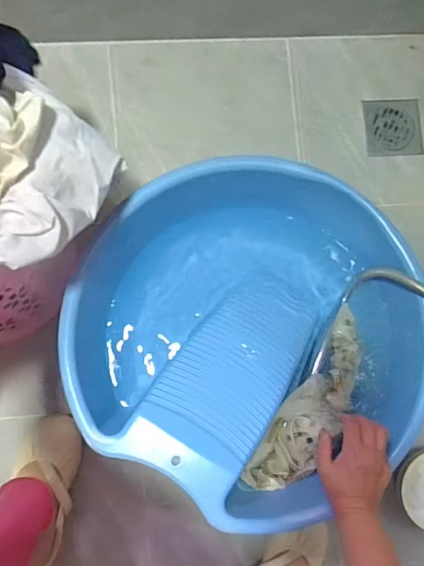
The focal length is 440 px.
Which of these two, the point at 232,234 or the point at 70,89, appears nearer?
the point at 232,234

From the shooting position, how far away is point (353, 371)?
2.091 feet

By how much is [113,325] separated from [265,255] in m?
0.263

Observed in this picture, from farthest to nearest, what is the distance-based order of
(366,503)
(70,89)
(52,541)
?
1. (70,89)
2. (52,541)
3. (366,503)

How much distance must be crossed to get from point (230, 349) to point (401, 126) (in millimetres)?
523

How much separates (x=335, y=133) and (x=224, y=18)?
0.846ft

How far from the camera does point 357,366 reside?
65.6cm

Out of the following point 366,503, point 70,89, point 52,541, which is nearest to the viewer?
point 366,503

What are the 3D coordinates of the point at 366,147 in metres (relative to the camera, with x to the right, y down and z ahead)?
(0.275, -0.232, 0.804)

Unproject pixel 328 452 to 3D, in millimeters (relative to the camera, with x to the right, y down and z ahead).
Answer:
(143, 210, 500)

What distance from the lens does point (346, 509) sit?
440 mm

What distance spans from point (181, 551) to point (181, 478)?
0.232 m

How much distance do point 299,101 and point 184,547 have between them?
78.5 centimetres

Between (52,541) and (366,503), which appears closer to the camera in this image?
(366,503)

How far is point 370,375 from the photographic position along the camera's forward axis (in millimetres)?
644

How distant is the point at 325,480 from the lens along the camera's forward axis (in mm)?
483

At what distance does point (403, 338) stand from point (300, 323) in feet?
0.502

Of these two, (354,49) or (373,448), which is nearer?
(373,448)

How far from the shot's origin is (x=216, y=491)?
19.78 inches

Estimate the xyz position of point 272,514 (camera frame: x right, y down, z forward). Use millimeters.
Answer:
(79, 306, 528)

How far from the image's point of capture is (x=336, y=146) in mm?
811

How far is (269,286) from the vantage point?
27.11 inches

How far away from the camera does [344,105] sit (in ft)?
2.706
